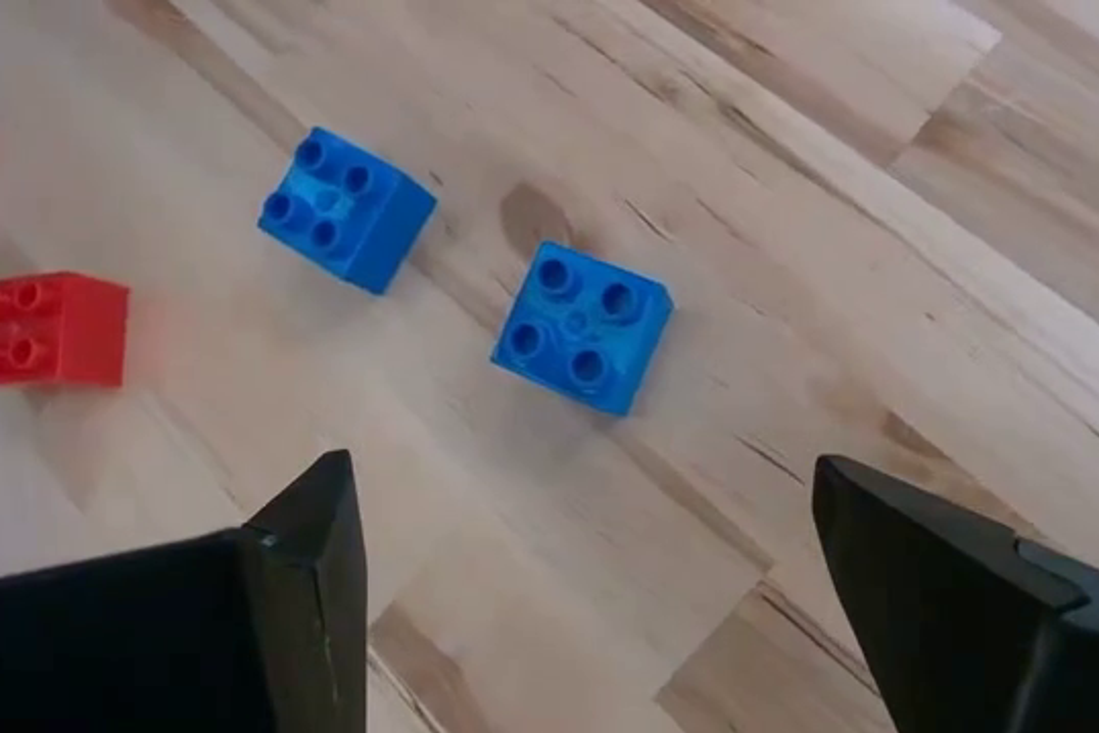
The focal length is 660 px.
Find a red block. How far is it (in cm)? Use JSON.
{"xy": [45, 325], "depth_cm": 18.6}
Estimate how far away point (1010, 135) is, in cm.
15.7
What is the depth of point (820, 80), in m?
0.168
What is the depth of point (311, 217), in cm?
17.2
